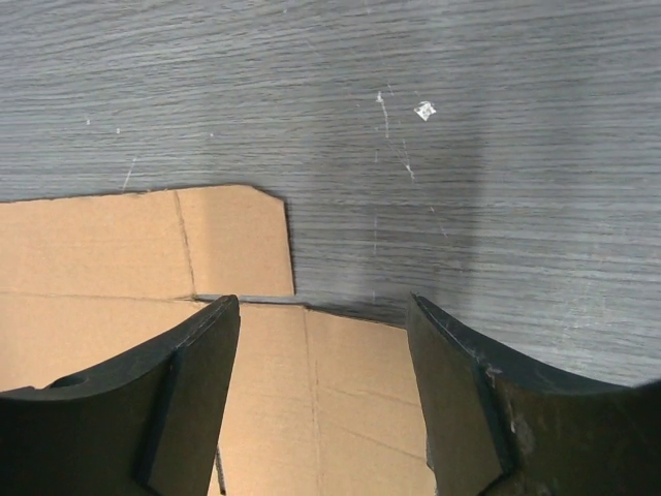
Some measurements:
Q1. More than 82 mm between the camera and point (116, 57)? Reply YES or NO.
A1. YES

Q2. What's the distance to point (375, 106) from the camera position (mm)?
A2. 168 mm

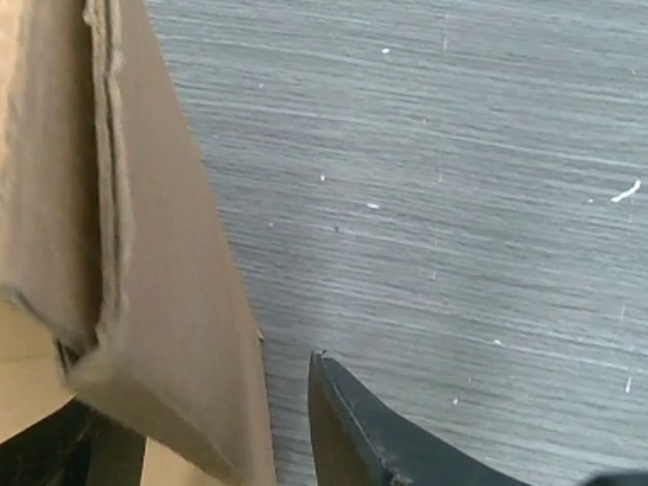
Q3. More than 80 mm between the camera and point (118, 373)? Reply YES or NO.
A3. NO

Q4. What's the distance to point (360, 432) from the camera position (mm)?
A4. 98 mm

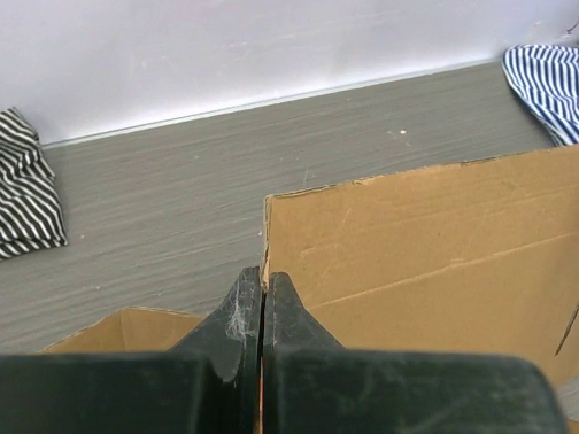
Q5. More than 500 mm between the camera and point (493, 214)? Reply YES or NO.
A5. NO

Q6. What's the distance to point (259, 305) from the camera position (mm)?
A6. 110 mm

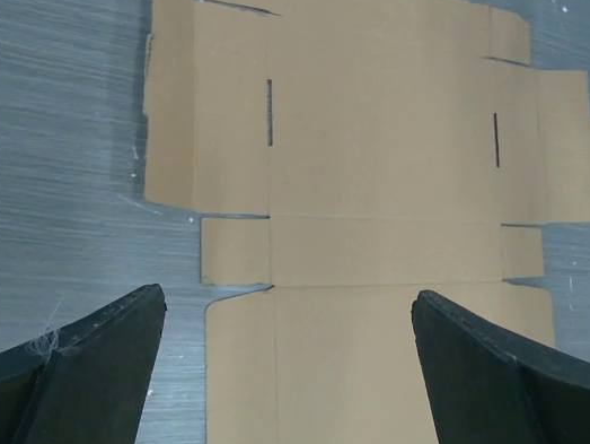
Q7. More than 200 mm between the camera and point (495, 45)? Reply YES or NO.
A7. YES

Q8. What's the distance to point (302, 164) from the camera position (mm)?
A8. 397 mm

